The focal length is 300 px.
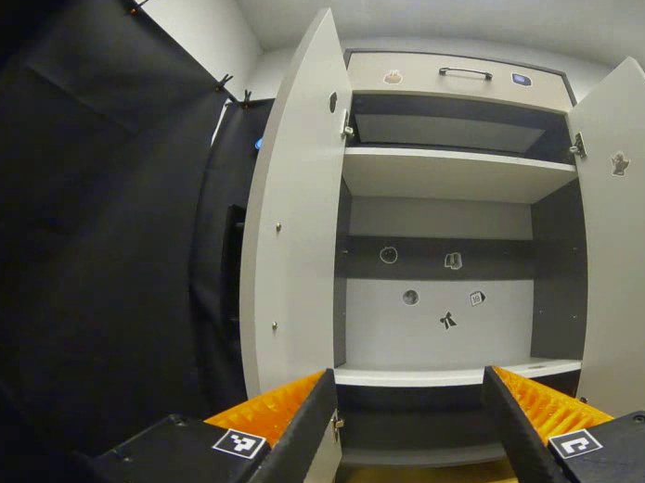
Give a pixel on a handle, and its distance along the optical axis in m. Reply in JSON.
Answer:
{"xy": [464, 73], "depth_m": 0.483}

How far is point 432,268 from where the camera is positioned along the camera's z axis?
643 millimetres

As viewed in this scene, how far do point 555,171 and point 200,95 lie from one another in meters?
1.224

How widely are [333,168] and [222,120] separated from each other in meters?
0.954

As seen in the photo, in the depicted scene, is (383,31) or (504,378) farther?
(383,31)

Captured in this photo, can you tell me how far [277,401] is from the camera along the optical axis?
0.398ft

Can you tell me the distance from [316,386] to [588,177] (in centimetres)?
54.9

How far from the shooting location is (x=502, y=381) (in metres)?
0.110

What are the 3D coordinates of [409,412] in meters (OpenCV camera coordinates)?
(0.172, 0.467, 0.580)

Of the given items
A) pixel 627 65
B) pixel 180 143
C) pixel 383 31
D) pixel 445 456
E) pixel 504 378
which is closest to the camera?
pixel 504 378

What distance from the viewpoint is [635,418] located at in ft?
0.123

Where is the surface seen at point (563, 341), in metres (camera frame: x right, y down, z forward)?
(0.449, 0.233, 0.403)

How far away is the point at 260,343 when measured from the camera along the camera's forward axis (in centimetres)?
21.8

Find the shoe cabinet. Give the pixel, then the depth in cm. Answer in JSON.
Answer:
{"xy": [450, 176], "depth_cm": 52.5}

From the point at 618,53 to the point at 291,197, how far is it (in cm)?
324.6

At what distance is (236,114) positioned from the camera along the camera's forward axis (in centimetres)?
114.1

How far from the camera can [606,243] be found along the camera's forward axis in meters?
0.302

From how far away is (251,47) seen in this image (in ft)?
6.455

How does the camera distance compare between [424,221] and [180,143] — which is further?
[180,143]
